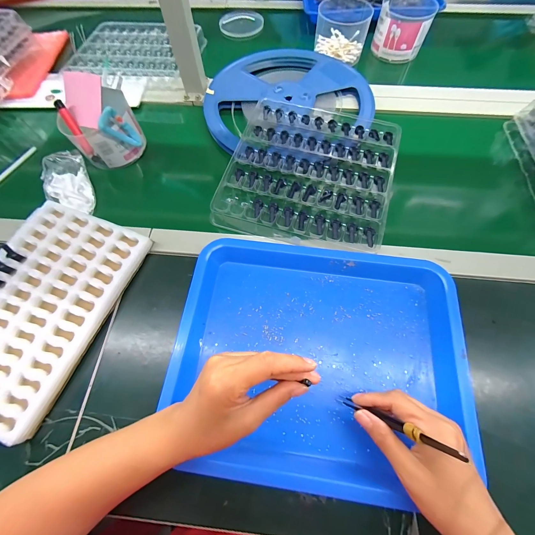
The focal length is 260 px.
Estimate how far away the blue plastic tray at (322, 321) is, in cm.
30.8
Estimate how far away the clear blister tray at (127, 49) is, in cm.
57.3
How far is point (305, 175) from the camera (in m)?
0.403
